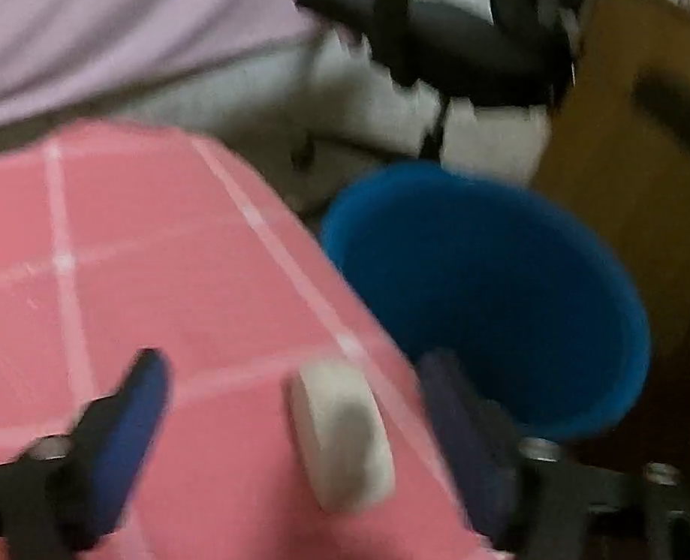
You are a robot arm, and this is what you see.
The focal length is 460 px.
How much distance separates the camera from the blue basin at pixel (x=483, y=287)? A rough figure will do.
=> 47 cm
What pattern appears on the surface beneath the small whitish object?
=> The surface is pink with a grid of paler intersecting lines.
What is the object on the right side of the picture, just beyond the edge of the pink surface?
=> A round blue tub
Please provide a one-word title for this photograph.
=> Gripper
